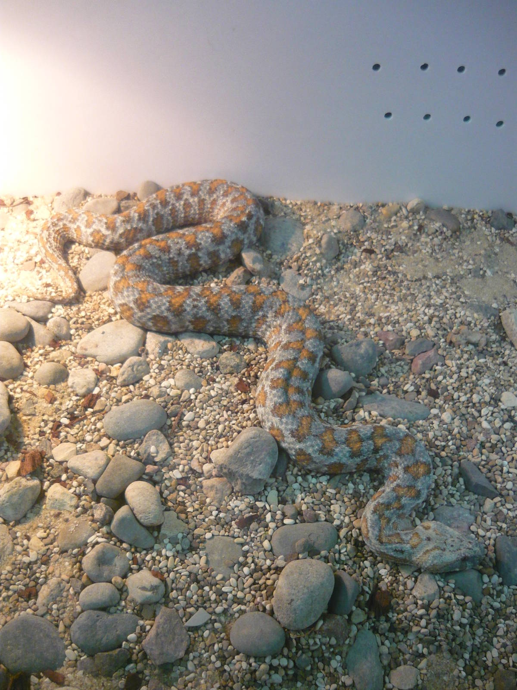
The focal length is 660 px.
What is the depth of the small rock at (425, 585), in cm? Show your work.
Edge pixels: (427, 573), (427, 600)
True size ≈ 1.8 cm
Apparent size = 600 − 573 = 27 px
Depth = focal length × true size ÷ apparent size = 660 × 1.8 ÷ 27 = 44.0 cm
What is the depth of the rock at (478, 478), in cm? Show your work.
Edge pixels: (461, 460), (491, 499)
True size ≈ 3.7 cm
Apparent size = √((491 − 461)² + (499 − 460)²) = 49 px
Depth = focal length × true size ÷ apparent size = 660 × 3.7 ÷ 49 = 49.8 cm
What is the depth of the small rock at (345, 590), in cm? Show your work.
Edge pixels: (344, 571), (336, 614)
True size ≈ 2.9 cm
Apparent size = √((344 − 336)² + (614 − 571)²) = 44 px
Depth = focal length × true size ÷ apparent size = 660 × 2.9 ÷ 44 = 43.5 cm
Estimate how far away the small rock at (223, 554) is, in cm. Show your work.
Edge pixels: (224, 536), (225, 576)
True size ≈ 2.7 cm
Apparent size = √((225 − 224)² + (576 − 536)²) = 40 px
Depth = focal length × true size ÷ apparent size = 660 × 2.7 ÷ 40 = 44.6 cm
